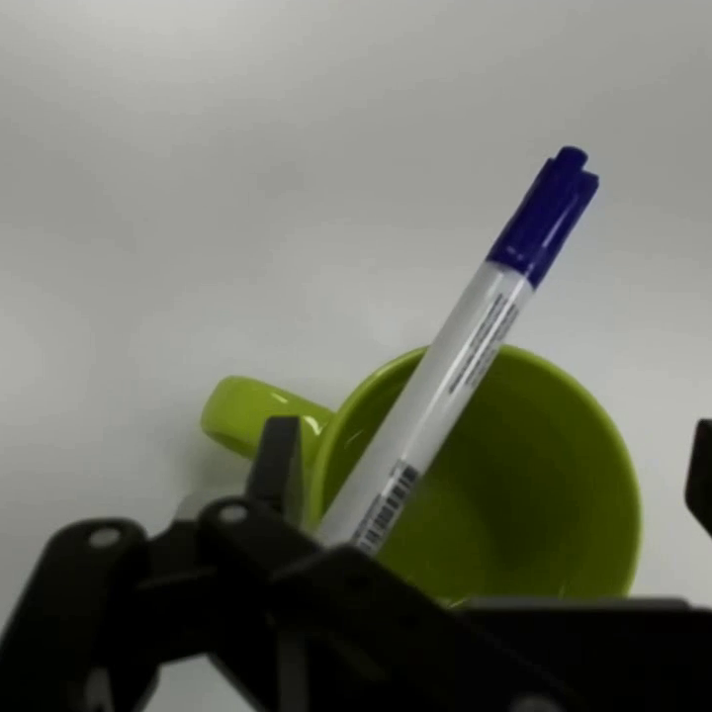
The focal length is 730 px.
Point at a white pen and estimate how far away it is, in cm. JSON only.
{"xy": [423, 406], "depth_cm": 16.7}
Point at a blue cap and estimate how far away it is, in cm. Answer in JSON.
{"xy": [543, 217], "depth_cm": 17.7}
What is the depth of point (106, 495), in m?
0.266
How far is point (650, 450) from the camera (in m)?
0.291
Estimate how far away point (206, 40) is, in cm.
30.9
